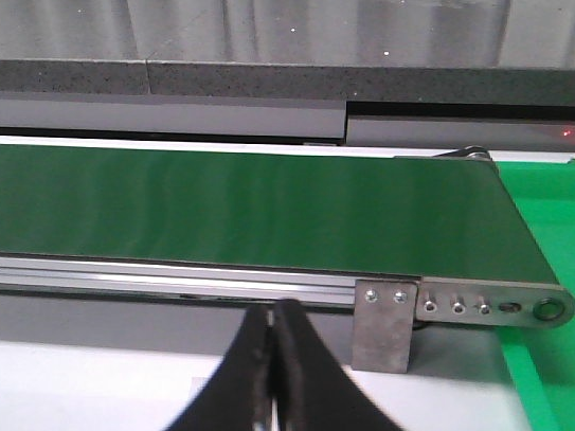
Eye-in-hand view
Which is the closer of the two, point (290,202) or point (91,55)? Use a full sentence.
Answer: In the comparison between point (290,202) and point (91,55), the closer to the camera is point (290,202).
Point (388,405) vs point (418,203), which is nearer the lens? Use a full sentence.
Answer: Between point (388,405) and point (418,203), the one closer to the camera is point (388,405).
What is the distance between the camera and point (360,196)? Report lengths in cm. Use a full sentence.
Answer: The picture puts point (360,196) at a depth of 36.4 centimetres.
